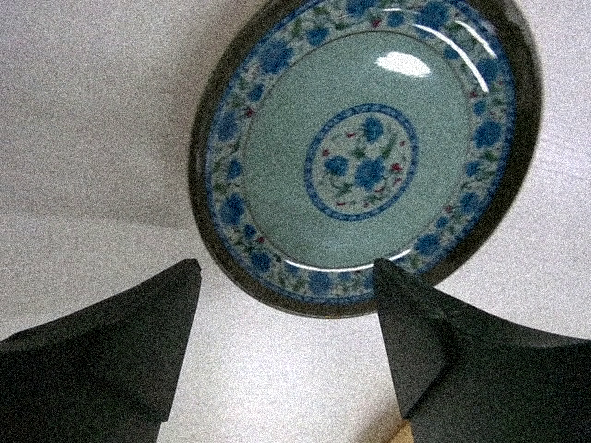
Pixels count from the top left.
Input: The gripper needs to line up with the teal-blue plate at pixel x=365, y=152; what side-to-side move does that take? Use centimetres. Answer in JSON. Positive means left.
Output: {"left_cm": -3.5}
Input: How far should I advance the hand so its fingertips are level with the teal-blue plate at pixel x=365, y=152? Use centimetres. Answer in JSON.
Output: {"estimate_cm": 4.2}
